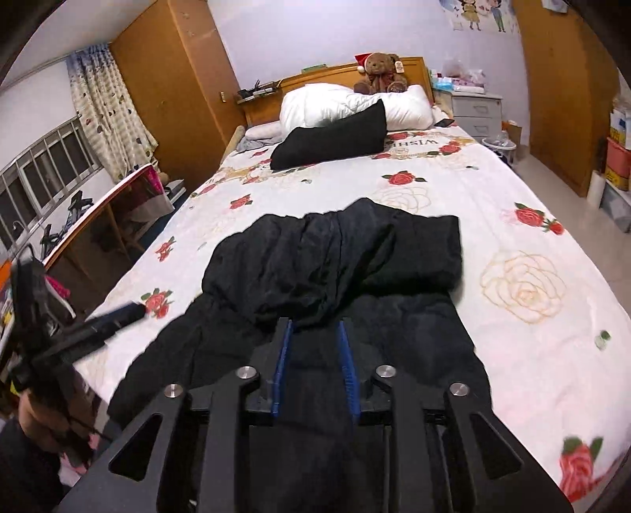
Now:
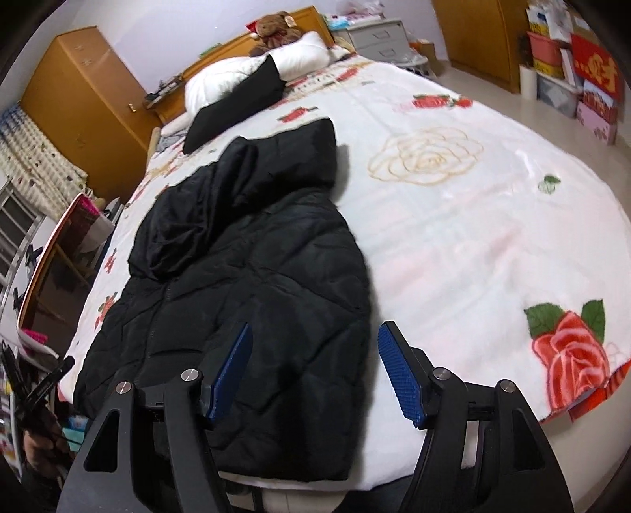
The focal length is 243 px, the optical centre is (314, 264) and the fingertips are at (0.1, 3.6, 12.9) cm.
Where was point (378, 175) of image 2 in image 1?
[489, 295]
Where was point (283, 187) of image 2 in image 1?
[420, 286]
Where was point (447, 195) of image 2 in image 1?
[538, 337]
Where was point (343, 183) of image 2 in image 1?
[459, 292]
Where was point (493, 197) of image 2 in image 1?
[567, 347]
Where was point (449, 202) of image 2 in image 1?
[539, 345]
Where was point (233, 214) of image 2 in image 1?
[358, 290]
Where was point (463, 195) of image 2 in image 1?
[548, 341]
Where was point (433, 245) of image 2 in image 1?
[525, 385]
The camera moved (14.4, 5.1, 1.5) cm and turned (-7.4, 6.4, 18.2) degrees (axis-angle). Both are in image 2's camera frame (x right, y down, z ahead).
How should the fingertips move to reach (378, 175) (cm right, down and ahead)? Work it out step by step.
Match in image 1: (489, 295)
Lens distortion: too large to triangulate
Depth ≈ 31.9 cm
Right of the camera ≈ 9.1 cm
Down from the camera ≈ -12.7 cm
Offset = (right, down, depth) - fingertips = (9.1, -12.7, 31.9) - (0.1, 3.6, 12.9) = (9.0, -16.3, 19.0) cm
Between the fingers? no
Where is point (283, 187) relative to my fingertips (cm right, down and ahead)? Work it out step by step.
Match in image 1: (420, 286)
Lens distortion: too large to triangulate
Depth ≈ 30.3 cm
Right of the camera ≈ -4.0 cm
Down from the camera ≈ -10.1 cm
Offset = (right, down, depth) - fingertips = (-4.0, -10.1, 30.3) - (0.1, 3.6, 12.9) = (-4.1, -13.7, 17.4) cm
Between the fingers? no
